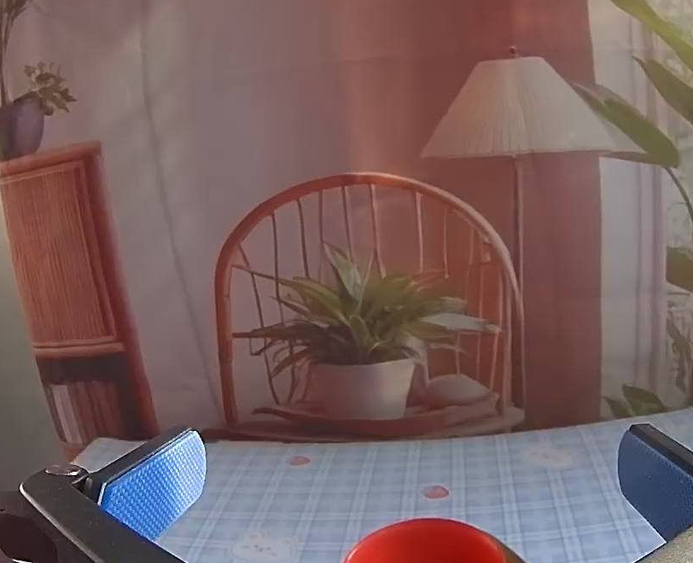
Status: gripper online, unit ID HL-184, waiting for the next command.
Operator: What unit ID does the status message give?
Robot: HL-184
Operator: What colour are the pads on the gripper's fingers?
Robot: Blue
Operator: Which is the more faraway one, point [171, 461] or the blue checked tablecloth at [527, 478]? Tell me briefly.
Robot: I'd go with the blue checked tablecloth at [527, 478].
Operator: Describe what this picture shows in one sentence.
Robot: A gripper is held over a table with a checked cloth and a round object at the bottom edge, in front of a backdrop showing a chair, potted plants, a lamp and a cabinet.
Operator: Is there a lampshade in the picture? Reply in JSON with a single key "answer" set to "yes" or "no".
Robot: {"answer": "yes"}
